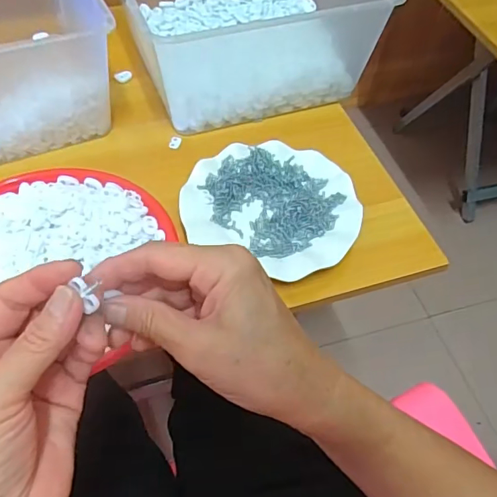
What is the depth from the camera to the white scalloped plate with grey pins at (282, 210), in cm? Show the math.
Opposite edges: (179, 210), (363, 210)
Real size parallel to the image plane ≈ 19.5 cm
Apparent size = 363 − 179 = 184 px
Focal length ≈ 490 px
Depth = focal length × real size / apparent size = 490 × 19.5 / 184 = 51.9 cm
